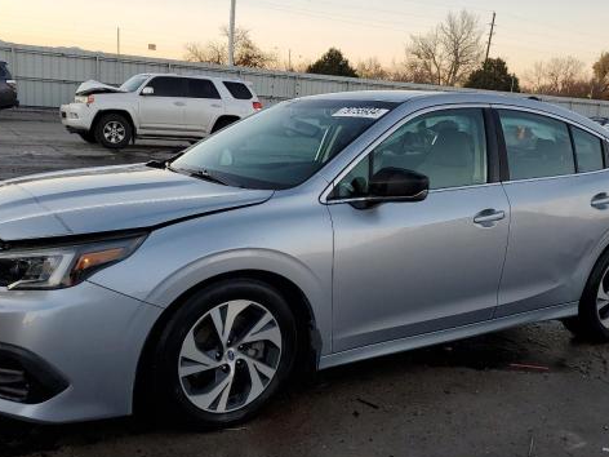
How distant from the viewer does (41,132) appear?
19.2m

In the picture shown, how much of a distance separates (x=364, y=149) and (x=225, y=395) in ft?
4.66

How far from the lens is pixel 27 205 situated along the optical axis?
301 cm

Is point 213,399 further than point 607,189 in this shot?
No

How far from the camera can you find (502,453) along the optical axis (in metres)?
3.04

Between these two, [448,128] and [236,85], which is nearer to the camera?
[448,128]

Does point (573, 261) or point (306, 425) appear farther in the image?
point (573, 261)

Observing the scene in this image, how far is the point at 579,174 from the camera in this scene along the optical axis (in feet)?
14.1

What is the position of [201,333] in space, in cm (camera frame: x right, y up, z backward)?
(-45, -47, -292)

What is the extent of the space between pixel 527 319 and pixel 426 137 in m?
1.33

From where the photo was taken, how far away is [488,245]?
3.71m

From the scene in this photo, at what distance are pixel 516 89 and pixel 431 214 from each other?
222 feet

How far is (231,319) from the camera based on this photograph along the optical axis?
2.94 m

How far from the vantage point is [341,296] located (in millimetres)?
3215

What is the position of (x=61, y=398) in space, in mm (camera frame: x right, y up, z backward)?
(-973, -679, -2619)

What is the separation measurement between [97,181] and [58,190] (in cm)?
27

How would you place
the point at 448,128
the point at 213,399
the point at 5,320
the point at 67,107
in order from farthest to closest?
1. the point at 67,107
2. the point at 448,128
3. the point at 213,399
4. the point at 5,320

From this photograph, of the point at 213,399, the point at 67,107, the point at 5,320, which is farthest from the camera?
the point at 67,107

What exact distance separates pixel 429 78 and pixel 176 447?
69776 millimetres

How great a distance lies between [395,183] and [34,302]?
1716 mm

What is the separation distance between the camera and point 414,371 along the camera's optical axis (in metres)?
3.93

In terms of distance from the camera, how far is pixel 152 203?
3.00 m

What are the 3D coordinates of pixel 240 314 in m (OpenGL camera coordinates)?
(-0.29, -0.39, -2.98)
